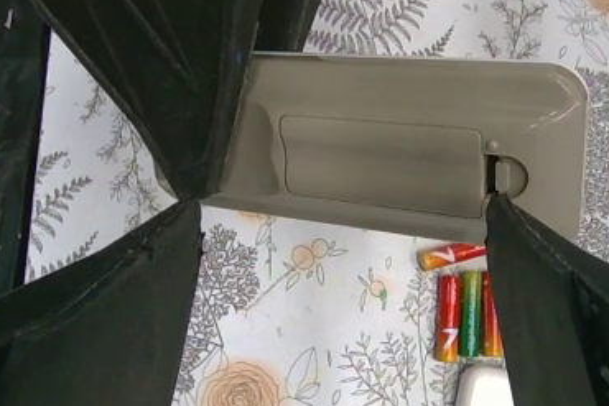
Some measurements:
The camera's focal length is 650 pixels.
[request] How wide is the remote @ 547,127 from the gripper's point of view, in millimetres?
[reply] 47 mm.
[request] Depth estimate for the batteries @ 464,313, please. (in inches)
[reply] 13.0 in.
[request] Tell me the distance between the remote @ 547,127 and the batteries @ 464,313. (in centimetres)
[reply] 20.2 cm.
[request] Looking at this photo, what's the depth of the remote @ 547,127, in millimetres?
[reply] 151 mm.
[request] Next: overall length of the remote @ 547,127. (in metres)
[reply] 0.093 m.
